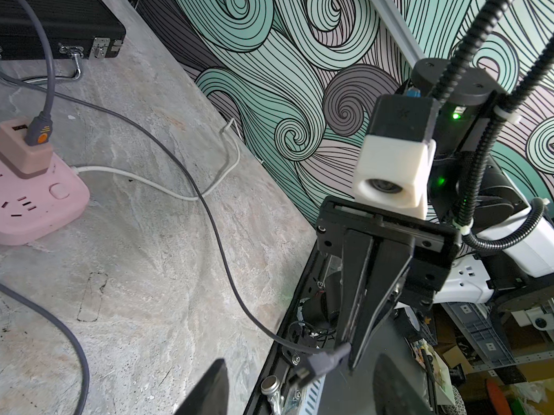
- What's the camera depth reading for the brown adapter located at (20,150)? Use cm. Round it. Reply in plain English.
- The distance from the camera to the brown adapter located at (20,150) is 29 centimeters.
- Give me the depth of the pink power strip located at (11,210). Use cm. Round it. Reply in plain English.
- Measured from the camera, the pink power strip located at (11,210) is 29 centimeters away.
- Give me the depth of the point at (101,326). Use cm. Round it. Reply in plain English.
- The distance from the camera to the point at (101,326) is 32 centimeters.
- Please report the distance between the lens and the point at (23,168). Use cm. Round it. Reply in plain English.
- The estimated depth of the point at (23,168) from the camera is 30 centimeters.
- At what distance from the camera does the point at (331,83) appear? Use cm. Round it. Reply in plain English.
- From where the picture was taken, the point at (331,83) is about 62 centimeters away.
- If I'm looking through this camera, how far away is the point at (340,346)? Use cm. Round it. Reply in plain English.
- Judging by eye, the point at (340,346) is 15 centimeters from the camera.
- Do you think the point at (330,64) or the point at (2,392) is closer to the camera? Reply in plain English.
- Weighing the point at (330,64) against the point at (2,392) for camera distance, the nearer is the point at (2,392).
